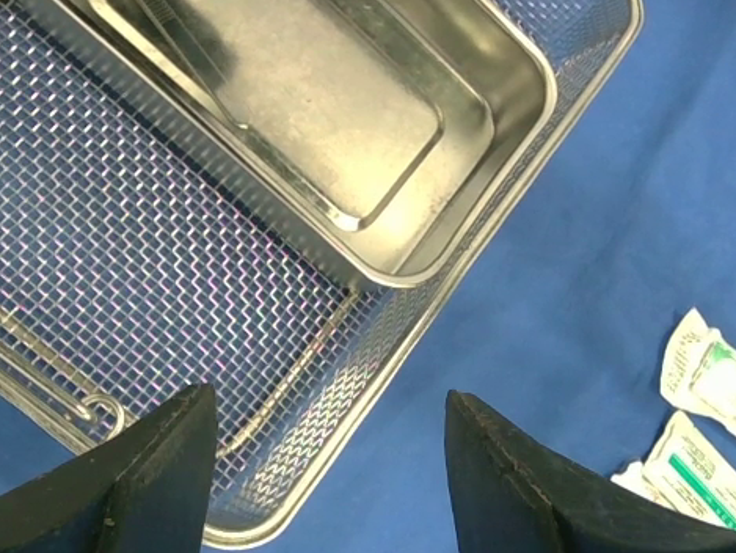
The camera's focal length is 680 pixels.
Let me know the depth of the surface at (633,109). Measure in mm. 436 mm
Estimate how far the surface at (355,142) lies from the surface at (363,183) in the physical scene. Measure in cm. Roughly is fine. 2 cm
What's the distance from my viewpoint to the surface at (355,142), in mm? 350 mm
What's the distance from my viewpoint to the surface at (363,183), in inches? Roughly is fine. 14 in
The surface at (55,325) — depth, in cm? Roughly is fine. 28 cm
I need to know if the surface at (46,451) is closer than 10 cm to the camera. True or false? false
